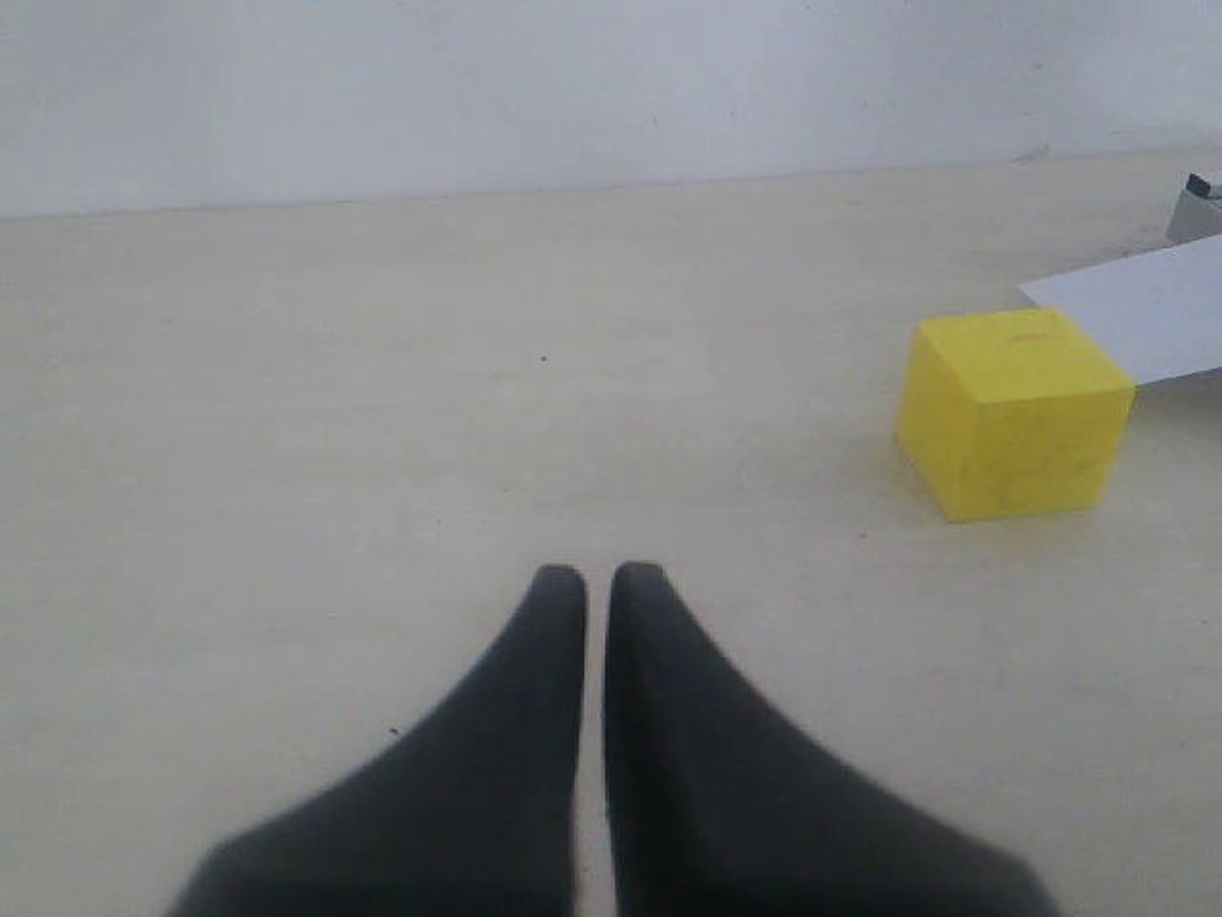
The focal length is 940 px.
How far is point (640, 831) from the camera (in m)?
0.076
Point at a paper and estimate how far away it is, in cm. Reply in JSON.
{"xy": [1148, 306], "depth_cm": 47.7}
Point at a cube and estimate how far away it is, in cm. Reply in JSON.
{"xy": [1012, 405], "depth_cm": 35.0}
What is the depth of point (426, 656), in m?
0.334
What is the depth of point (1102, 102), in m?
0.687
